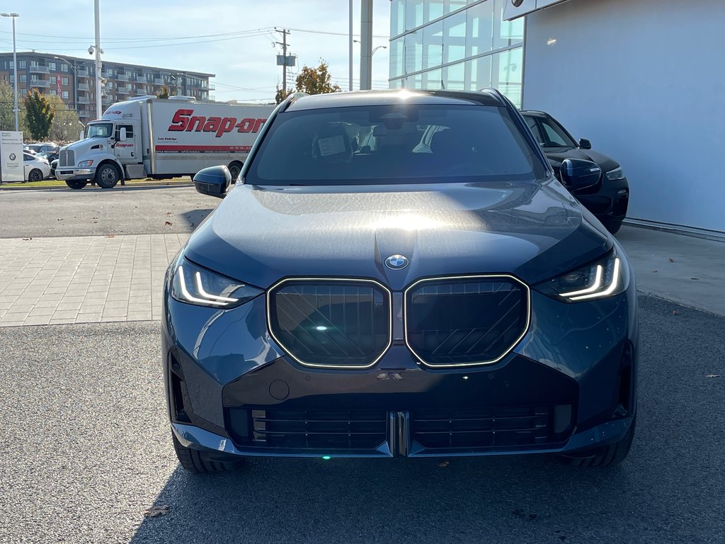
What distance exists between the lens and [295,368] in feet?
8.07

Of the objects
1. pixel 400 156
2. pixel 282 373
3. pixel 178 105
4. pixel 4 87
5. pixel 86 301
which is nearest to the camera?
pixel 282 373

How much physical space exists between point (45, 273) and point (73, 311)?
1.95 meters

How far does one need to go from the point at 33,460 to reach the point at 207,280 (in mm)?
1347

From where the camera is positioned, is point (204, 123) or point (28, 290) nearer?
point (28, 290)

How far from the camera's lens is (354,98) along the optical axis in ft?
14.5

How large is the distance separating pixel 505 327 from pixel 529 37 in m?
14.1

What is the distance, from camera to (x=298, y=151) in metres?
3.98

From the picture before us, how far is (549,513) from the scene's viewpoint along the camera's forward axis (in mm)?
2766

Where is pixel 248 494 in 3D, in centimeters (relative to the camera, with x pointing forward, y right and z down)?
(296, -45, 87)

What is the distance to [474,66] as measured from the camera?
1795 cm

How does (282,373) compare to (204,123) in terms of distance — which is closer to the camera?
(282,373)

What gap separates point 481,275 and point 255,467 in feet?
4.46

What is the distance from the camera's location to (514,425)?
8.30 feet

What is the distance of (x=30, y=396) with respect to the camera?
4.17 metres

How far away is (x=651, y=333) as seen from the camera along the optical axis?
17.8 feet

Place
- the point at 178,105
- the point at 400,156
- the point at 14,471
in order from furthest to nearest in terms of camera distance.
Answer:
1. the point at 178,105
2. the point at 400,156
3. the point at 14,471

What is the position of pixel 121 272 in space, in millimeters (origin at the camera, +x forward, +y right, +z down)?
(7984, -2552, 4)

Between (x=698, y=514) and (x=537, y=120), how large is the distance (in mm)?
8693

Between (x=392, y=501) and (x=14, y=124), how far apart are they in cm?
8378

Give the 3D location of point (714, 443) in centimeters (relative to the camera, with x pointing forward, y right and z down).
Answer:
(342, 160, 78)

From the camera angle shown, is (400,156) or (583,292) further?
(400,156)

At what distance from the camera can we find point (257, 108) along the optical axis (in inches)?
1127
